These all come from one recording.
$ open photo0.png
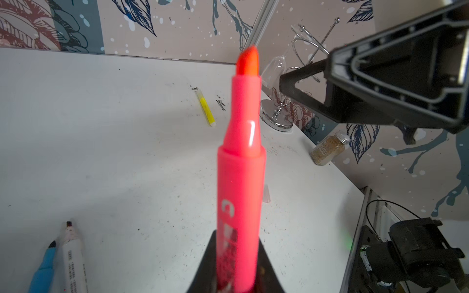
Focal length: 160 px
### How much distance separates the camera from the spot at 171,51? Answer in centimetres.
About 57.9 centimetres.

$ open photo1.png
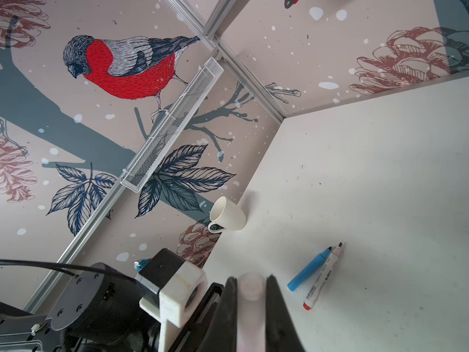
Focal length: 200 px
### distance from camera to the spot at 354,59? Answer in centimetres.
About 49.7 centimetres.

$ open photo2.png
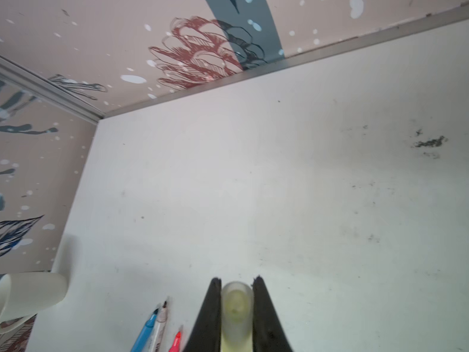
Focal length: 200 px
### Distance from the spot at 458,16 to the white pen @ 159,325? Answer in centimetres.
About 55.8 centimetres.

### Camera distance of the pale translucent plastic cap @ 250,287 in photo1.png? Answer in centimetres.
About 8.5 centimetres.

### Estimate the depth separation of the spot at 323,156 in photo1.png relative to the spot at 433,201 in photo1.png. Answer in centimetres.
About 24.2 centimetres.

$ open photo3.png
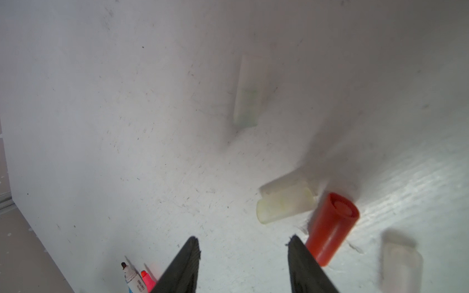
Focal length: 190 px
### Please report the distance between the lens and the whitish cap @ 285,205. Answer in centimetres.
About 12.5 centimetres.

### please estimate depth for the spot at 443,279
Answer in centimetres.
About 9.1 centimetres.

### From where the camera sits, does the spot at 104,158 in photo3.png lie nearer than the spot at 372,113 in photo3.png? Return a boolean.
False

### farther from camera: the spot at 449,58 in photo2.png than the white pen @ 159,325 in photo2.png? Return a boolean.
False

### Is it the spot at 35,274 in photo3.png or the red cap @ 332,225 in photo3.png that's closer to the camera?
The red cap @ 332,225 in photo3.png.

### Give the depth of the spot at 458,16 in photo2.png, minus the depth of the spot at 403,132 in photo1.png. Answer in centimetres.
-14.9 centimetres.

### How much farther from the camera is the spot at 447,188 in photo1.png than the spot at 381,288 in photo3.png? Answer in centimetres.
17.6 centimetres.

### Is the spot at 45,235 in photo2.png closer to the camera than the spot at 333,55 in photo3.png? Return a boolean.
False

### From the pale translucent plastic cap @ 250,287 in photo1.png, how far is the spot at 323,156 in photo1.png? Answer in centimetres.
About 51.9 centimetres.

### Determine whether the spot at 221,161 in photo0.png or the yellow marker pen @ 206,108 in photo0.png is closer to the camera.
The spot at 221,161 in photo0.png.

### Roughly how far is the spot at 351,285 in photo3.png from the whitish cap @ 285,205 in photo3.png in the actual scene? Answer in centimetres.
About 6.2 centimetres.

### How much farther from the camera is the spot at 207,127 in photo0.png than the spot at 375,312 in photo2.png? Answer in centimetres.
22.5 centimetres.

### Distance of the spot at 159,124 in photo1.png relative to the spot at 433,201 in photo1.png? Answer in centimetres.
About 68.5 centimetres.

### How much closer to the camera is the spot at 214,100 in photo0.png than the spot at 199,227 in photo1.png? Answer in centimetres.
26.0 centimetres.

